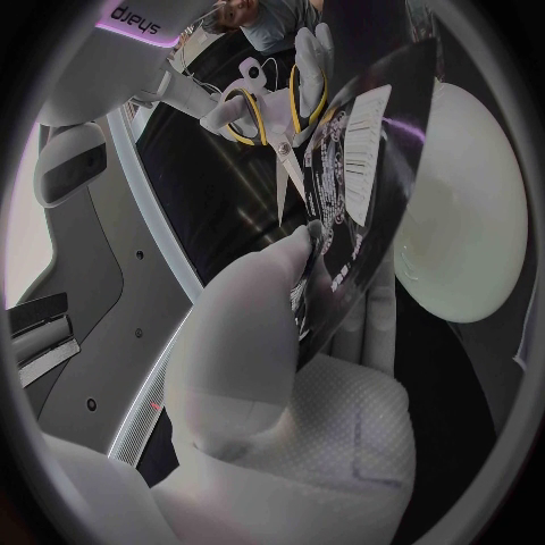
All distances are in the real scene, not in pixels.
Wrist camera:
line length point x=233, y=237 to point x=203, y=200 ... 0.44 meters.
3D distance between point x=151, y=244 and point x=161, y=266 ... 0.21 meters.
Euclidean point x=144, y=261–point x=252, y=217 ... 1.14 meters.
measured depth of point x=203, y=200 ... 1.41 meters.
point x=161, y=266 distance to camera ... 1.38 meters.
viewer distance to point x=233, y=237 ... 1.52 meters.
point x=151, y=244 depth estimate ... 1.30 meters.
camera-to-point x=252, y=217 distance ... 1.41 meters.
